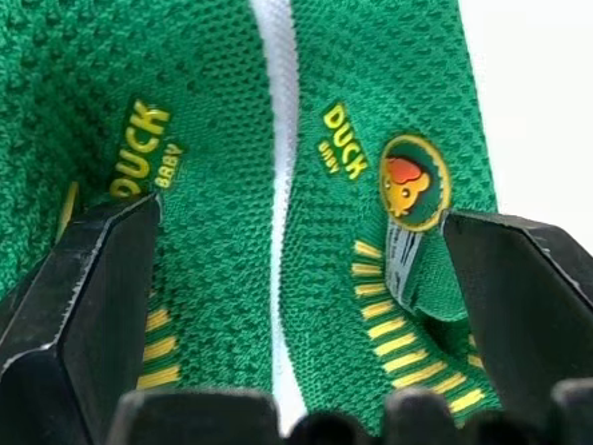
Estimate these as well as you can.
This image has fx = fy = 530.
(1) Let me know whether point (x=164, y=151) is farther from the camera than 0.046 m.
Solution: Yes.
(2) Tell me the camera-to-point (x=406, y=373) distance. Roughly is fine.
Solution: 0.14 m.
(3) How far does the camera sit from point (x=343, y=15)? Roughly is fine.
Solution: 0.12 m.
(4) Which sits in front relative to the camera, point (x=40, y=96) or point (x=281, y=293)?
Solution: Point (x=40, y=96).
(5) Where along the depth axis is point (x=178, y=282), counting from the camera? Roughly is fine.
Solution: 0.11 m.
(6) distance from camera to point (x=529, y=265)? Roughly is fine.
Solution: 0.08 m.
